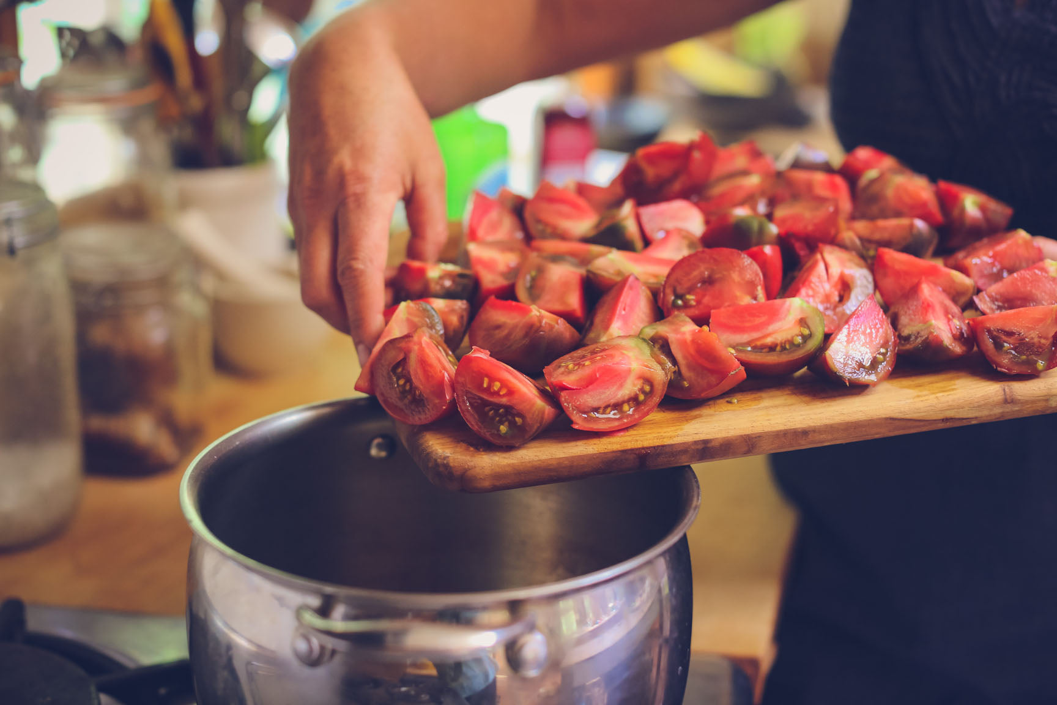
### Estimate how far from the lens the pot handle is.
~53.5 cm.

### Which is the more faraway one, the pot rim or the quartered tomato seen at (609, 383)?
The quartered tomato.

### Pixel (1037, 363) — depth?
~68.6 cm.

